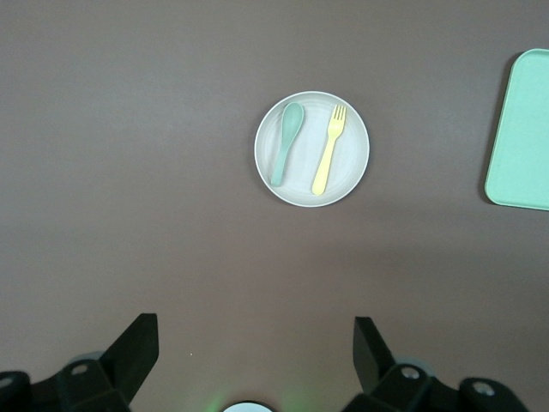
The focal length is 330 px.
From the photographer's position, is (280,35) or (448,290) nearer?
(280,35)

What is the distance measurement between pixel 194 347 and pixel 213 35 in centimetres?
58.5

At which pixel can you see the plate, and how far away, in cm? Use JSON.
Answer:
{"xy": [309, 175], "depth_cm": 60.4}

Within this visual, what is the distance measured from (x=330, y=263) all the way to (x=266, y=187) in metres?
0.188

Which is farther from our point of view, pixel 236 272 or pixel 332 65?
pixel 236 272

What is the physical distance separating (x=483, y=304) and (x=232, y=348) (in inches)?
19.53

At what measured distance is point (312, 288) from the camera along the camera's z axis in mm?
637

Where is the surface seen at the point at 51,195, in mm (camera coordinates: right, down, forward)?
(-424, -27, 620)

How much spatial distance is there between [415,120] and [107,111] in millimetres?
549

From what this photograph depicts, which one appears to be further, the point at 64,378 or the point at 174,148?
the point at 174,148

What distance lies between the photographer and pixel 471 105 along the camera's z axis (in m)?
0.577

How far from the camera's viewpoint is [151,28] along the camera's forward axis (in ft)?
1.866

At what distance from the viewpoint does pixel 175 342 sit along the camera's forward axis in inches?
26.05

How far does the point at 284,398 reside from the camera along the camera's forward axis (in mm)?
675

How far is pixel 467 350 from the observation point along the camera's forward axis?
25.51 inches

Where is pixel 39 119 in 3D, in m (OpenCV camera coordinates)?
(-0.432, -0.163, 0.598)

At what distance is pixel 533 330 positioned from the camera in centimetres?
63.9

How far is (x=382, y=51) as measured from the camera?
0.567 metres
